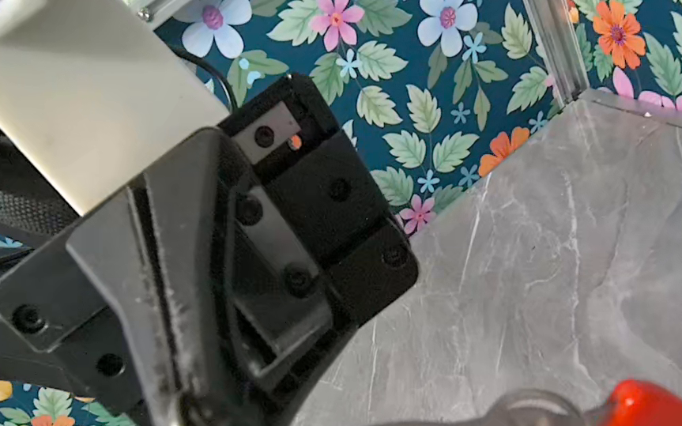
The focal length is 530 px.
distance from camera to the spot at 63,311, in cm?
14.6 cm.
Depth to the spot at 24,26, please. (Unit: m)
0.134 m.
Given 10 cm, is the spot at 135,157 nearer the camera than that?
No.
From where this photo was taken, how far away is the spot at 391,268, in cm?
16.0 cm.
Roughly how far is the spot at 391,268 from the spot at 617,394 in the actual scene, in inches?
2.9 in.
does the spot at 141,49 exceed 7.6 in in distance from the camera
No.
